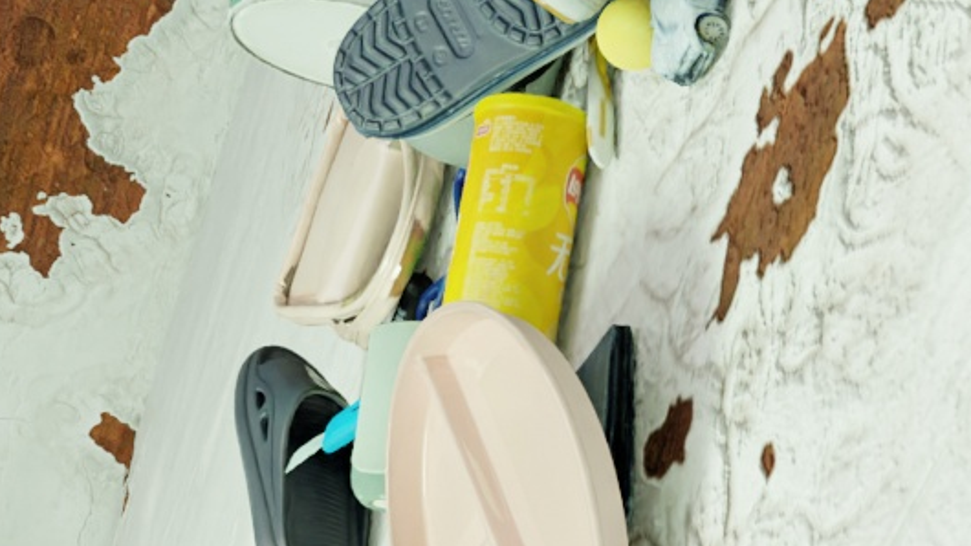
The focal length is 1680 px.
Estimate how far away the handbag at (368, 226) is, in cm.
126.4
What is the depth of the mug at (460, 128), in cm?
110.1
